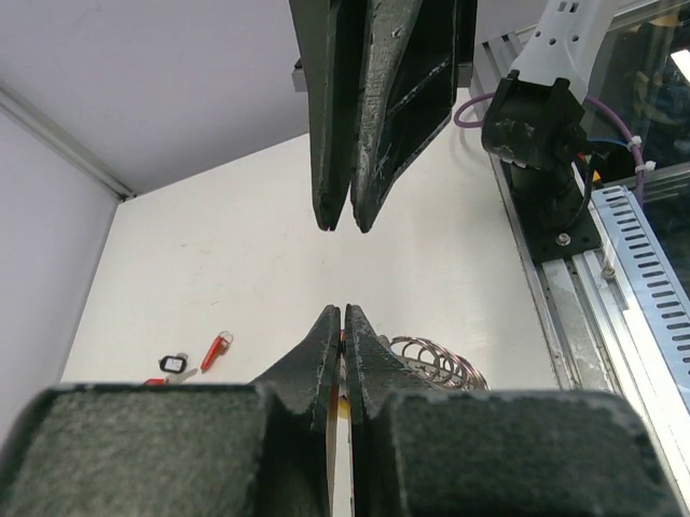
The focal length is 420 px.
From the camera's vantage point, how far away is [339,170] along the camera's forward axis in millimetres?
140

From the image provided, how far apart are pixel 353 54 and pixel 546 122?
0.969 feet

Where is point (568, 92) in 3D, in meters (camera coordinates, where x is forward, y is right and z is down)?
(0.365, 0.195, -0.149)

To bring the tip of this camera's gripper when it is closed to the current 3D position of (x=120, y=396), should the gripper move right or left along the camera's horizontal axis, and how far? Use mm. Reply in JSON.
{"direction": "left", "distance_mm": 18}

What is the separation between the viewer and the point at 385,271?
523mm

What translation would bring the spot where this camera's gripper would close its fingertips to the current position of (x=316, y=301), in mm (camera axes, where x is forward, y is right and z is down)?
(393, -37, 31)

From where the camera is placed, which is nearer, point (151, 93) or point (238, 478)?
point (238, 478)

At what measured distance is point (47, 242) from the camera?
727mm

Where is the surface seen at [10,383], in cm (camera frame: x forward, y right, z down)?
(61.9, -49.6, 18.0)

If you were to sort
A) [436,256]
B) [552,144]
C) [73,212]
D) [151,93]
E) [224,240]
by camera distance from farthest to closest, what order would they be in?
[73,212], [151,93], [224,240], [436,256], [552,144]

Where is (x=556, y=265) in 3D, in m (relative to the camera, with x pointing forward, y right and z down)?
(0.446, 0.224, 0.003)

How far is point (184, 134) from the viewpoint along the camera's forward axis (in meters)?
0.790

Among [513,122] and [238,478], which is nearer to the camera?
[238,478]

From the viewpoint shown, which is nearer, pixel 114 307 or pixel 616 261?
pixel 616 261

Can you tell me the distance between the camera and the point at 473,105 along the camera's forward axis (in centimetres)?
60.4

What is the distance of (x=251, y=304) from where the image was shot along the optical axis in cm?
58.3

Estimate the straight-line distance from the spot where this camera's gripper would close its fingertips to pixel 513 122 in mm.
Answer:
321

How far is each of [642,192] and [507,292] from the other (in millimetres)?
183

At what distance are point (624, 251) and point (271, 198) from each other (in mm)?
484

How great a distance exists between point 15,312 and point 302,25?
2.415 ft

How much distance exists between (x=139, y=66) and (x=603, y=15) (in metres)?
0.644

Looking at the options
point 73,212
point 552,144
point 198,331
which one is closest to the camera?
point 552,144

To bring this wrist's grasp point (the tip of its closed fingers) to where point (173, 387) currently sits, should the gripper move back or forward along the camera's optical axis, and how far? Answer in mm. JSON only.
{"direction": "back", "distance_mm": 115}

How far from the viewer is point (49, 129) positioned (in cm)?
76.2

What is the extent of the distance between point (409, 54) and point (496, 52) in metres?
0.580

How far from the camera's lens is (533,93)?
0.382 meters

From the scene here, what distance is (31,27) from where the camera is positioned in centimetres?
61.9
